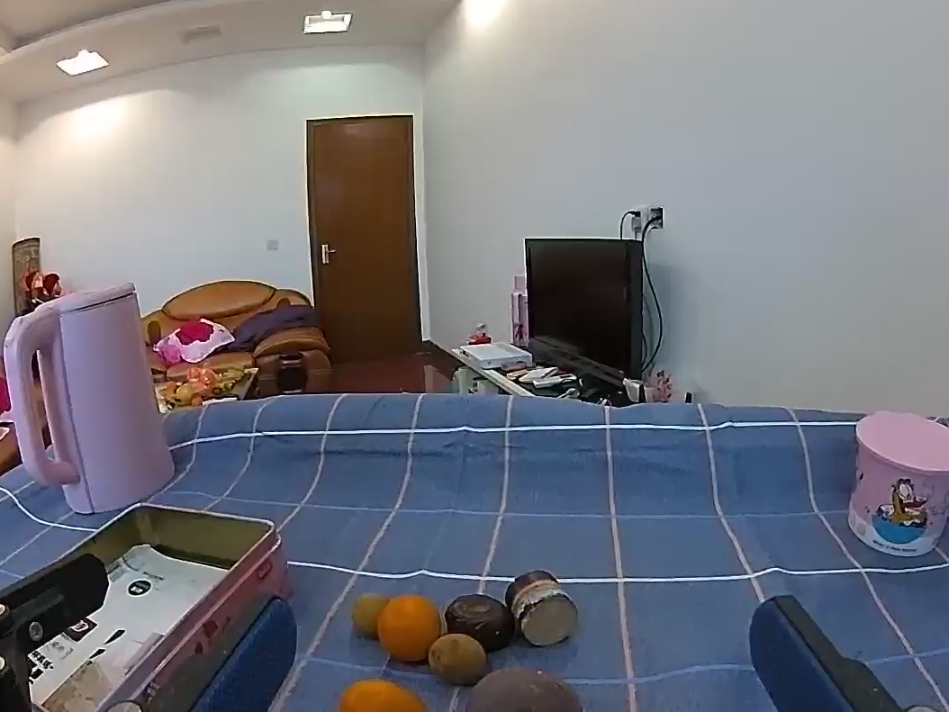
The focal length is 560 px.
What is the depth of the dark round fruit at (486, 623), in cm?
30.7
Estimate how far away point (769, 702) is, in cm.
23.4
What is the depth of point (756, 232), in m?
1.295
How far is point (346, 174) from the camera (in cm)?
388.8
